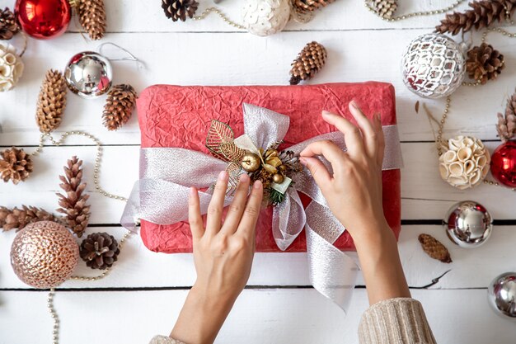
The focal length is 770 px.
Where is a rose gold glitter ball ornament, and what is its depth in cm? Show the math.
Pixel: (44, 254)
Edges: (14, 271), (73, 238)
Size in the image = sqrt((73 - 14)^2 + (271 - 238)^2) = 68 px
True size ≈ 9.8 cm
Depth = focal length * true size / size in the image = 770 * 9.8 / 68 = 111.0 cm
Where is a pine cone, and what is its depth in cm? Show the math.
Pixel: (74, 198)
Edges: (72, 157), (78, 237)
Size in the image = sqrt((78 - 72)^2 + (237 - 157)^2) = 80 px
True size ≈ 12.2 cm
Depth = focal length * true size / size in the image = 770 * 12.2 / 80 = 117.4 cm
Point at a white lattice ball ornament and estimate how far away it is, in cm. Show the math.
Pixel: (433, 66)
Edges: (418, 95), (447, 37)
Size in the image = sqrt((447 - 418)^2 + (95 - 37)^2) = 65 px
True size ≈ 9.6 cm
Depth = focal length * true size / size in the image = 770 * 9.6 / 65 = 113.7 cm
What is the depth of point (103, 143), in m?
1.209
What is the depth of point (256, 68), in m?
1.217
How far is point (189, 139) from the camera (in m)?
1.108
